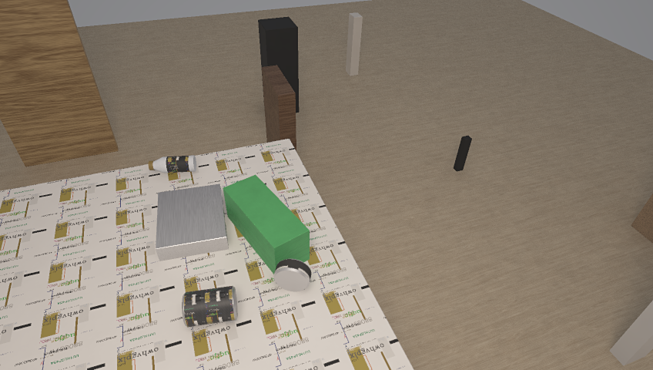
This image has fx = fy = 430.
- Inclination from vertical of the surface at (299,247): 0 deg
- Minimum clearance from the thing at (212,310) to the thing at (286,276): 9 cm
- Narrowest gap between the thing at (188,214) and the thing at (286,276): 16 cm
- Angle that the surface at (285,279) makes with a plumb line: 0 deg
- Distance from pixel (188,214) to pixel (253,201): 19 cm
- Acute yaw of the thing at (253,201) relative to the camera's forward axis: 38 deg
